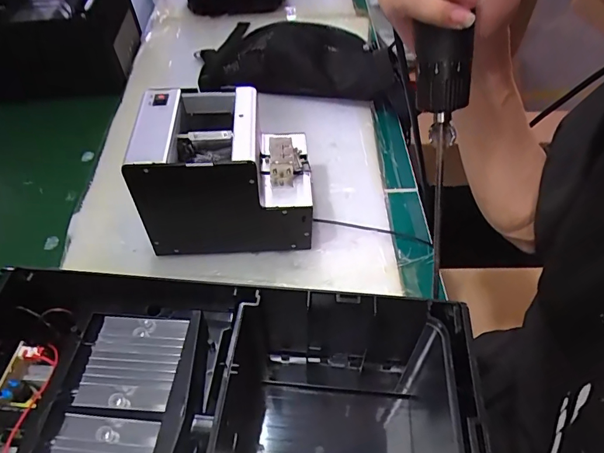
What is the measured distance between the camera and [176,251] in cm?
49.7

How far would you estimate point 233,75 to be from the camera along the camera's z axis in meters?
0.724

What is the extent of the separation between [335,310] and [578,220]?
208 mm

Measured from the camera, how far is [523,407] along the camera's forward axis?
1.267 feet

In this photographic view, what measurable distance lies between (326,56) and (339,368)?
0.495 meters

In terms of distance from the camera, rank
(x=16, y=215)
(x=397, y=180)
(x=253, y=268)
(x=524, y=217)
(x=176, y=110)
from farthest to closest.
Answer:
(x=16, y=215) > (x=397, y=180) > (x=253, y=268) > (x=176, y=110) > (x=524, y=217)

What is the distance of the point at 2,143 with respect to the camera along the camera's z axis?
0.828 meters

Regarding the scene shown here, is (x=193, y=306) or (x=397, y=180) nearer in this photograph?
(x=193, y=306)

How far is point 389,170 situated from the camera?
61.7 cm

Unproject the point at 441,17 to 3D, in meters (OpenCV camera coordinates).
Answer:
(0.079, -0.118, 0.245)

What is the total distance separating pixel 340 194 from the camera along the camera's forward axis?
0.568m

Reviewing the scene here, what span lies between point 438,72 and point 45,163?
87.3cm

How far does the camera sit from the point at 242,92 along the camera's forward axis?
1.525ft

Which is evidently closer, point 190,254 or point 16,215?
point 190,254

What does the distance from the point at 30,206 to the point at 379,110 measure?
828mm

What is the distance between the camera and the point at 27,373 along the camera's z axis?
0.344 m

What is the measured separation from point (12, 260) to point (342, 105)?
0.939 metres

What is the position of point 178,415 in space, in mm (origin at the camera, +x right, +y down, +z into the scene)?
(-80, 122, 278)

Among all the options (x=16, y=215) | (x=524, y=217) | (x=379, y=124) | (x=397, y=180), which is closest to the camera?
(x=524, y=217)

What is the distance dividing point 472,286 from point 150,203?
2.129 feet

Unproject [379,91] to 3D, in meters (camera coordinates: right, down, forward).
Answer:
(0.119, -0.207, 0.662)

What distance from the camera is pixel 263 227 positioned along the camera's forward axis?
0.479m

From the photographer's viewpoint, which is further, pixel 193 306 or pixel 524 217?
pixel 524 217
